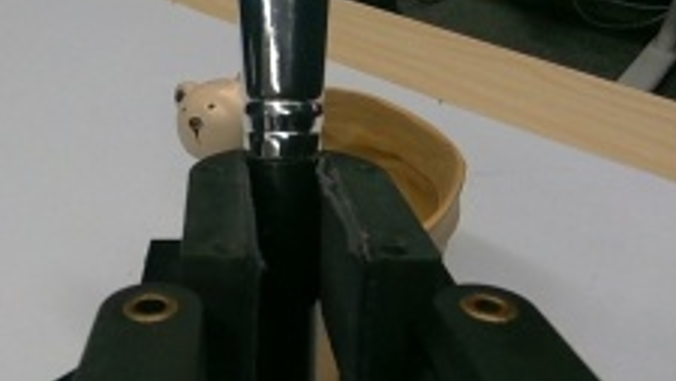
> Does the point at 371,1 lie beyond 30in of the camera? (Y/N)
Y
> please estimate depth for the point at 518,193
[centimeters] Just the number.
30.5
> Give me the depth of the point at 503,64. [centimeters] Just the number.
42.1
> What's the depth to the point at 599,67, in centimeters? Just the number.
160.8
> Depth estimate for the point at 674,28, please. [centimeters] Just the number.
152.4
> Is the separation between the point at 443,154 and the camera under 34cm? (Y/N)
Y
